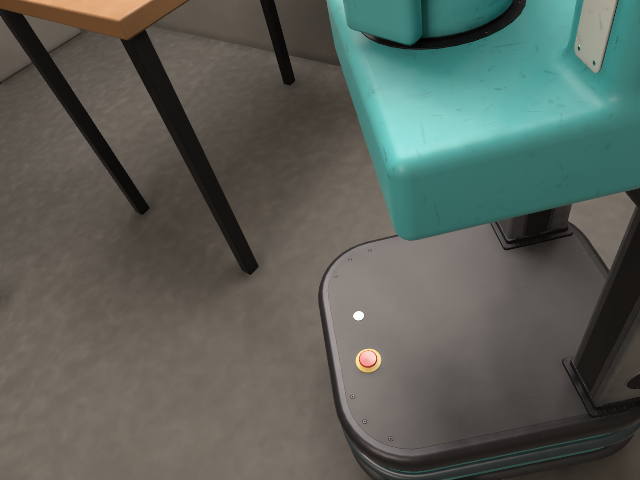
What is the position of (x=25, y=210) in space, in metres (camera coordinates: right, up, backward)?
(-1.132, 0.113, -1.883)

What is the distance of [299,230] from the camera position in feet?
5.01

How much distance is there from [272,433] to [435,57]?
947mm

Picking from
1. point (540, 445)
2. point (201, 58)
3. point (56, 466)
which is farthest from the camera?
point (201, 58)

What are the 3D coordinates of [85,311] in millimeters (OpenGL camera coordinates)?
(-710, -217, -1484)

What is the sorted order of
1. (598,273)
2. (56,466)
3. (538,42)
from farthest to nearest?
(56,466) > (598,273) > (538,42)

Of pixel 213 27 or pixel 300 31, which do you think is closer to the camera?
pixel 300 31

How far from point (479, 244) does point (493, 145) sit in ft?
2.33

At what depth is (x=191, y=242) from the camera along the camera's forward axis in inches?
62.47

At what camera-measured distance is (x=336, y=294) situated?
101.1 centimetres

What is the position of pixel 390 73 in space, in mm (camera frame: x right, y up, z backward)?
(61, 144, -423)

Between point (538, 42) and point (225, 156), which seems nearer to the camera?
point (538, 42)

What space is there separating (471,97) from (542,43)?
9.1 centimetres

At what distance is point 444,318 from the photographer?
36.45 inches

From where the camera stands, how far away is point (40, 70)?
1.31 m

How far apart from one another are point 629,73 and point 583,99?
33 millimetres

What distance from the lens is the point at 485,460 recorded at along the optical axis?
2.738 ft

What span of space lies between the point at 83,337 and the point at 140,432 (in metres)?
0.39

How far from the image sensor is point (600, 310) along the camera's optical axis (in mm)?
668

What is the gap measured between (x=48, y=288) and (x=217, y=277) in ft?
1.91

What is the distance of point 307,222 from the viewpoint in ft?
5.06

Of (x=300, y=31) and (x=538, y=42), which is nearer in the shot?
(x=538, y=42)

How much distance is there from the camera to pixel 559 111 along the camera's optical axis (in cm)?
34.9
